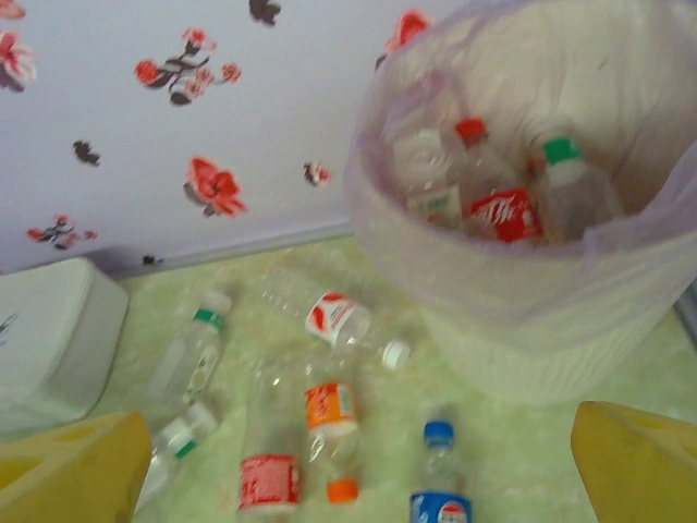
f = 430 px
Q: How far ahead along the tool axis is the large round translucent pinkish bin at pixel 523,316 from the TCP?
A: 11.5cm
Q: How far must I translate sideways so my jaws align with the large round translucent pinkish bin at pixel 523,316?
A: Right by 8.6cm
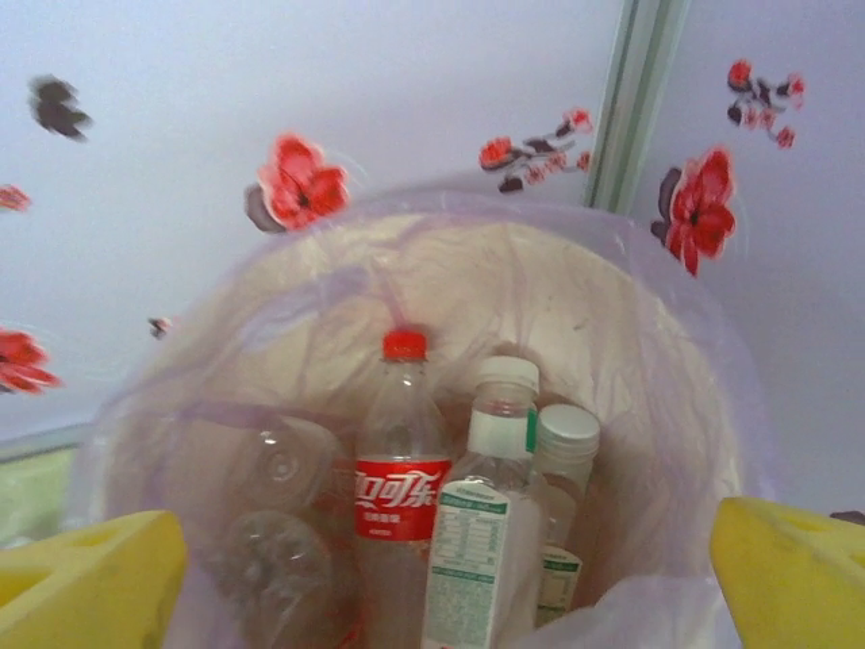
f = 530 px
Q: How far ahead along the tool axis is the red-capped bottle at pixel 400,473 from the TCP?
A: 18.0cm
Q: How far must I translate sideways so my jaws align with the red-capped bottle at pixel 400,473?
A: Left by 2.3cm
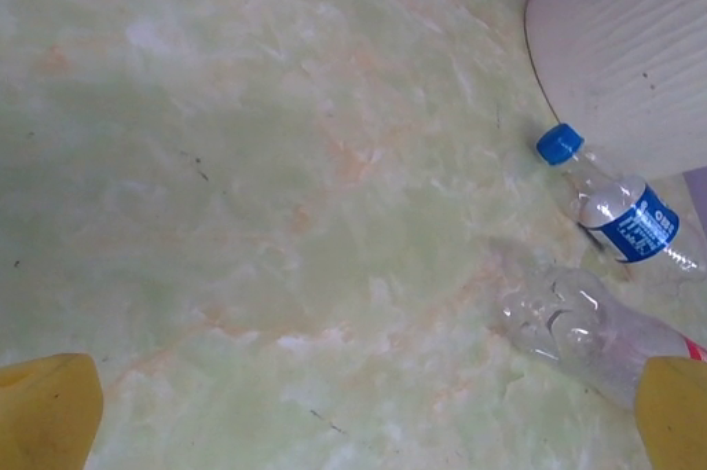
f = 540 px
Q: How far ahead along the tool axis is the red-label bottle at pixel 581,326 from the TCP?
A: 15.0cm
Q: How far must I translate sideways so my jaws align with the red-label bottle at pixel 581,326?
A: Right by 11.6cm
